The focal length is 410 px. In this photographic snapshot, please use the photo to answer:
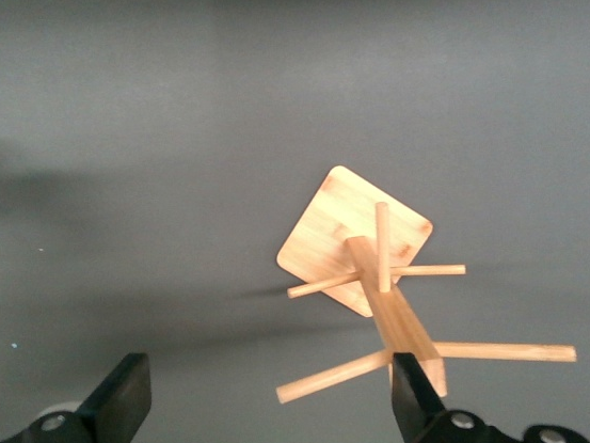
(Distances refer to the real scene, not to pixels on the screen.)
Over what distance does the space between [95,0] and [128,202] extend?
10.40 inches

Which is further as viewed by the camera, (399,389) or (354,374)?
(354,374)

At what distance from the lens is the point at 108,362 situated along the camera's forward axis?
605 mm

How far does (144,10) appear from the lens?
527 millimetres

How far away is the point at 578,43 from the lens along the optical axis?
0.527 meters

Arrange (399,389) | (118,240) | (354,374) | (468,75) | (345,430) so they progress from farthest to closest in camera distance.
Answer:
(345,430) → (118,240) → (468,75) → (354,374) → (399,389)

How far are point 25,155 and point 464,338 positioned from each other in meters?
0.668

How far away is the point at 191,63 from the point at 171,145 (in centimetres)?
11.1

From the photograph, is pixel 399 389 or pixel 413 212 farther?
pixel 413 212

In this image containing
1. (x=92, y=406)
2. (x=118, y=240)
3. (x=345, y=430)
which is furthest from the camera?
(x=345, y=430)

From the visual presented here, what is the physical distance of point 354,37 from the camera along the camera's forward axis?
0.530 meters

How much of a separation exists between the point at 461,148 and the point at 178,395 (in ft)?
1.759

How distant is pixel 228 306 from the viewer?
0.589 meters

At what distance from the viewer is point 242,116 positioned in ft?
1.796

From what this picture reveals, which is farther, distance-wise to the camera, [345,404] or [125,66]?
[345,404]

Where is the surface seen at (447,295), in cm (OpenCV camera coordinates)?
(21.5, 10.4, 58.2)

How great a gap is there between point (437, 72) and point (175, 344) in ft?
1.714

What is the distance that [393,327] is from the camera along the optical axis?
0.945ft

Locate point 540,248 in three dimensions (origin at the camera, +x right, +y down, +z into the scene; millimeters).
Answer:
(339, 37, 570)

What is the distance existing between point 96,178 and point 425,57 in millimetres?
468

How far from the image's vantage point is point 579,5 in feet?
1.708

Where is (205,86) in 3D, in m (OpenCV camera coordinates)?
(-0.118, -0.177, 0.542)

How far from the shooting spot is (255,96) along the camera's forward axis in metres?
0.543
